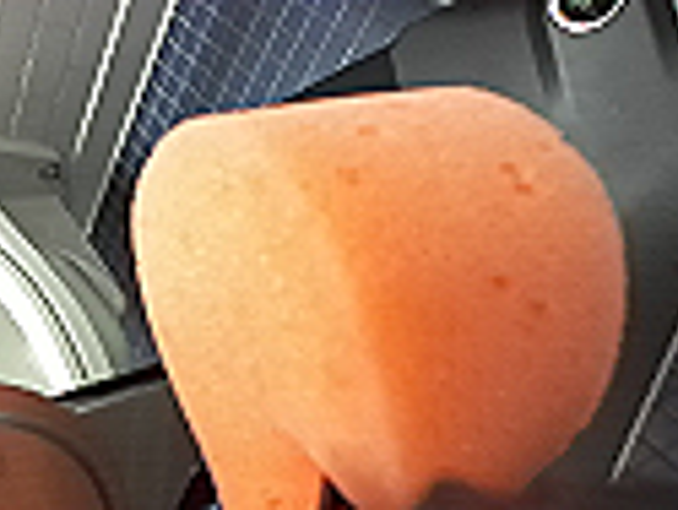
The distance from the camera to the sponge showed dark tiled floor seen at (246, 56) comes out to 0.90 meters.
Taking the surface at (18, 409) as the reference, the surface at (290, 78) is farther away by 0.71 meters.
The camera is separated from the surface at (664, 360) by 0.39 meters.
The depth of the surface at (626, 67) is 0.40 meters.
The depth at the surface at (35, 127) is 0.96 meters.
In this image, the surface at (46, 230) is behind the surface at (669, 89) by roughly 0.59 meters.
